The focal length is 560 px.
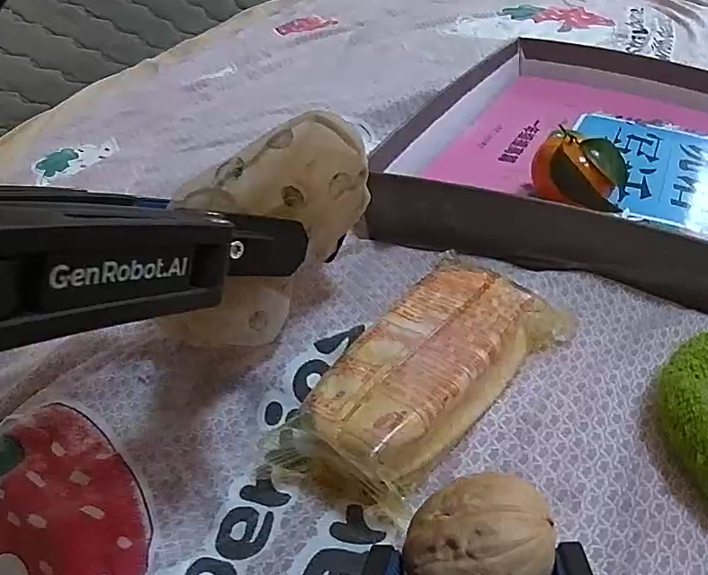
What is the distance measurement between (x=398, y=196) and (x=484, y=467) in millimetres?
125

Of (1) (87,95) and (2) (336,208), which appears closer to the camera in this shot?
(2) (336,208)

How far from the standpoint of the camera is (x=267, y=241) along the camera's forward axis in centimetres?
16.0

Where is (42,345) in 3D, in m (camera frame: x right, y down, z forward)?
(-0.144, 0.017, 0.225)

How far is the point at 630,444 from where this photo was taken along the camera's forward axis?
0.445 feet

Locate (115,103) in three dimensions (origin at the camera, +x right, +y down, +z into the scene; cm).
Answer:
(-24.1, -19.1, 49.4)

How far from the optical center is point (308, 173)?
0.555ft

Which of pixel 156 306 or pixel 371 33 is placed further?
pixel 371 33

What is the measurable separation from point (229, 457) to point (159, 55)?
0.666 m

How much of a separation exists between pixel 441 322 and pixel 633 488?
0.237ft

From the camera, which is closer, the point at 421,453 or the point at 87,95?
the point at 421,453

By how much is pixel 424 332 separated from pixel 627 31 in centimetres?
46.8

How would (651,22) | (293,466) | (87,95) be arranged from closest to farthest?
(293,466) → (651,22) → (87,95)

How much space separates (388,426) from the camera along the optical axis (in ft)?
0.445

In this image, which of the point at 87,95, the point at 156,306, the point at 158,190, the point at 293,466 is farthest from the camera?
the point at 87,95

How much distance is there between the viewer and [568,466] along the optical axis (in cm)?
13.5

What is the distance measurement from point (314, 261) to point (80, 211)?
10.8 centimetres

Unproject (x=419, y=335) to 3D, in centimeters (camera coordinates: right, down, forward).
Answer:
(1.9, 1.4, 15.8)

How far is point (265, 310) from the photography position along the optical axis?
0.178 m

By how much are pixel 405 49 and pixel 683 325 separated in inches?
14.32

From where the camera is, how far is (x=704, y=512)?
0.366 ft

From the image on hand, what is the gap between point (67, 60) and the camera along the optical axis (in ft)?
2.033

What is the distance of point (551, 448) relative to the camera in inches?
5.56
